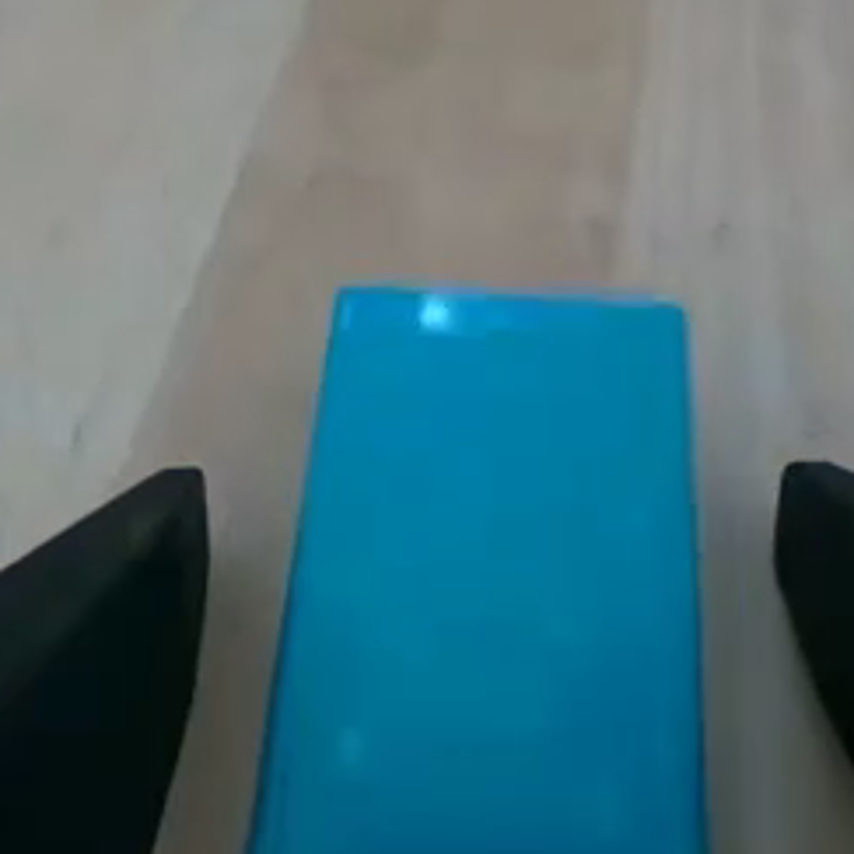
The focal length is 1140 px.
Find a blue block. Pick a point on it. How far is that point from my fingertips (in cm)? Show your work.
Where the fingertips would meet: pixel (488, 504), depth ≈ 11.0 cm
Blue block: pixel (481, 589), depth ≈ 8.7 cm
Forward = object depth - fingertip depth = 8.7 - 11.0 = -2.3 cm
Right of the fingertips ≈ -0.3 cm
Down from the fingertips ≈ 0.3 cm
Total distance = √(forward² + right² + down²) = √((-2.3)² + (-0.3)² + 0.3²) = 2.3 cm
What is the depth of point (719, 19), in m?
0.138
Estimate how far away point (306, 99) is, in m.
0.138
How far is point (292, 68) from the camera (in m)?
0.141
